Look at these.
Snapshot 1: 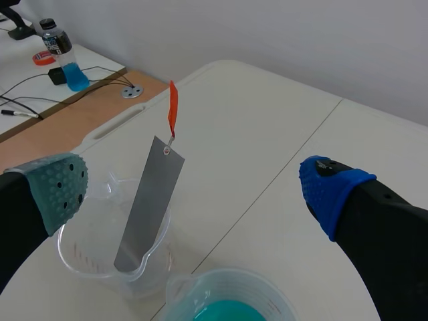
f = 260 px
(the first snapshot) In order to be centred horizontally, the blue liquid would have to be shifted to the right.
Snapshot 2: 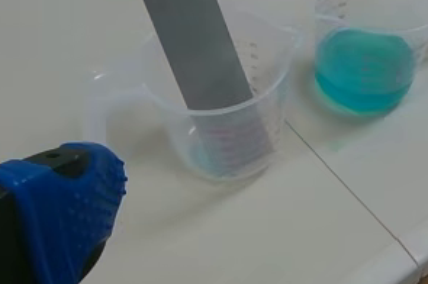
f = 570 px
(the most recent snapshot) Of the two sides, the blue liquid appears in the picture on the right.
